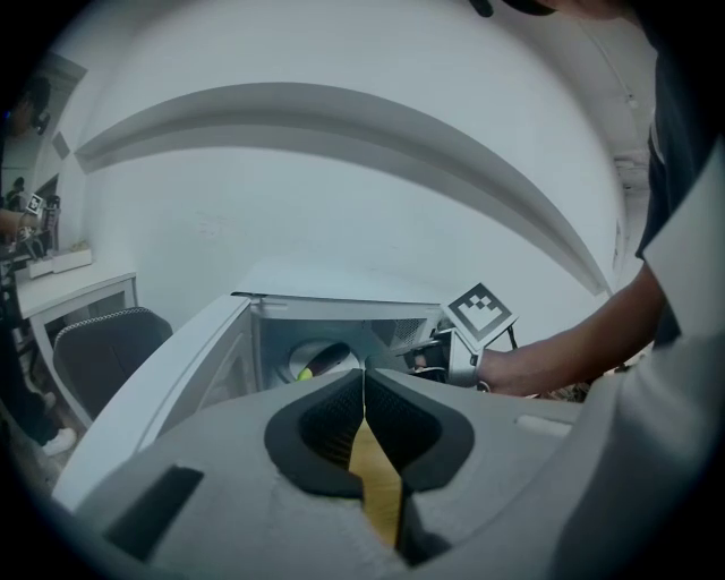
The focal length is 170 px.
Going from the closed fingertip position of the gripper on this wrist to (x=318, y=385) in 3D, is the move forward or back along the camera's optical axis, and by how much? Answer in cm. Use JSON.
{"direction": "back", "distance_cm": 2.8}

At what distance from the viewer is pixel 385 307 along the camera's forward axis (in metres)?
0.26

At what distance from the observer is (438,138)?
1.464ft

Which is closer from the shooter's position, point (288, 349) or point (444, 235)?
point (288, 349)

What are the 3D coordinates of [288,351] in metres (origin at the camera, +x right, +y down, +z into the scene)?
(-0.186, 0.159, 0.389)

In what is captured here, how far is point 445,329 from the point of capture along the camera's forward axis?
0.560ft

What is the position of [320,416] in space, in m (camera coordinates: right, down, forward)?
(-0.020, 0.058, 0.066)

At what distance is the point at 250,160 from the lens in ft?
1.49

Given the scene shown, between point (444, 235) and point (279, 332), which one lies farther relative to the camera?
point (444, 235)

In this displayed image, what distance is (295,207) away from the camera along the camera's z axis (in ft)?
1.71

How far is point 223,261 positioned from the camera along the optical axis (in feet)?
1.72

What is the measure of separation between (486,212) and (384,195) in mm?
469

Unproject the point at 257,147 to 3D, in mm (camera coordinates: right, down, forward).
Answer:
(-373, -495, 445)

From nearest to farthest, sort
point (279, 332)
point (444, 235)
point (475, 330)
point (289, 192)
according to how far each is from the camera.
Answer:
point (475, 330)
point (279, 332)
point (289, 192)
point (444, 235)

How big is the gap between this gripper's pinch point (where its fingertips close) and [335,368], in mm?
309

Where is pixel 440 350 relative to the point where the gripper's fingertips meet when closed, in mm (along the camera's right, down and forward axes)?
(77, 16, 64)

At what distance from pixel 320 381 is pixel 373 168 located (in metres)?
0.64

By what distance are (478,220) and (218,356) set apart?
862mm

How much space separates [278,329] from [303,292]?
0.32m

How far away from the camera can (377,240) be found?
0.59 m

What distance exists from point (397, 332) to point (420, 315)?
0.366 ft

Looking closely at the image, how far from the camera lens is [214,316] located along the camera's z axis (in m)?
0.11

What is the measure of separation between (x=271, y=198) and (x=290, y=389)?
619 millimetres

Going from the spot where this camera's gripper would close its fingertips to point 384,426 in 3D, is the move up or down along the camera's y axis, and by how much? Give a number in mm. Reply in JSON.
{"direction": "down", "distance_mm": 27}

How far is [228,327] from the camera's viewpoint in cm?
10.6

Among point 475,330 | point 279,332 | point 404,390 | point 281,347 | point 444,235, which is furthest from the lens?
point 444,235

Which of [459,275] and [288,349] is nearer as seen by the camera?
[288,349]
